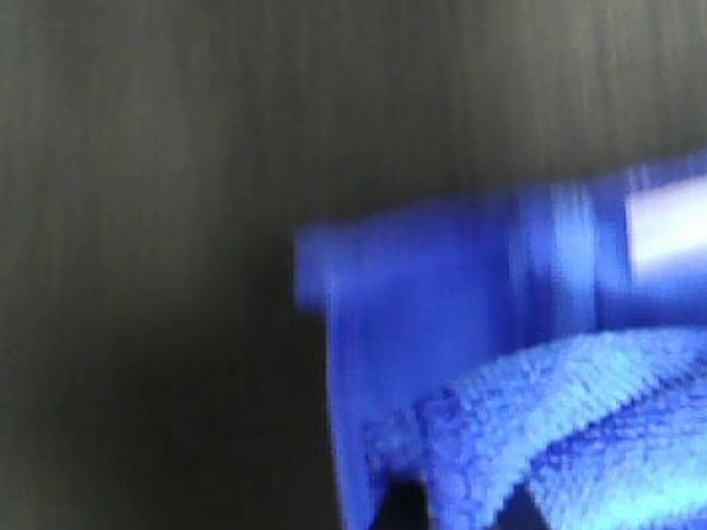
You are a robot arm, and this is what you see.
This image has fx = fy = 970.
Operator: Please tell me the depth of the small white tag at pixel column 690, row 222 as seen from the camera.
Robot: 7 inches
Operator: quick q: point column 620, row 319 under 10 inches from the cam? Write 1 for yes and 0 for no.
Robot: 1
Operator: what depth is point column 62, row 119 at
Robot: 6 inches
